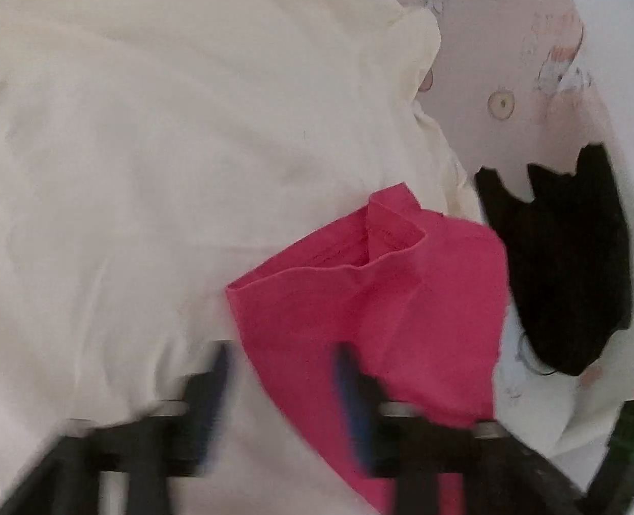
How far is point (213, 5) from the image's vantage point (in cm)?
17.5

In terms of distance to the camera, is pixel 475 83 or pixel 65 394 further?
pixel 475 83

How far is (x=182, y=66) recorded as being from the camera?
166 mm

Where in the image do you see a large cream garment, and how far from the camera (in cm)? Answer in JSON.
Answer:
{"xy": [108, 149], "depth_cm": 14.1}

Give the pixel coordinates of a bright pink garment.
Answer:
(378,297)

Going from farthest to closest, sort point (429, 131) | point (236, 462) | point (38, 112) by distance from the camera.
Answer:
point (429, 131), point (236, 462), point (38, 112)

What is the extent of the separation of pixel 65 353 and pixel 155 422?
0.137 metres

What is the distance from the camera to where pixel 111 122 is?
0.142 m

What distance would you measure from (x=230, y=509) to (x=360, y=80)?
14.36 inches

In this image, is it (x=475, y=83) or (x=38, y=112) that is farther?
(x=475, y=83)

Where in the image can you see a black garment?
(565, 266)

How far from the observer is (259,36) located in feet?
0.649

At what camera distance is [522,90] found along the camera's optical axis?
0.393 metres

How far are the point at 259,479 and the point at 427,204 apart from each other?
0.253 m

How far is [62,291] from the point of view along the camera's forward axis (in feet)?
0.469

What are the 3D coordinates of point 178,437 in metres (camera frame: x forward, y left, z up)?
(0.065, 0.035, -0.047)

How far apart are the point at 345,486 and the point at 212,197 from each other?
0.231m

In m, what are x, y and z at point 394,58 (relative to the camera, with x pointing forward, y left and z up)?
(0.279, -0.088, 0.211)

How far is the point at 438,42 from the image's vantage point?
0.286 metres

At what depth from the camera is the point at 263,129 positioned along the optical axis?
0.187m
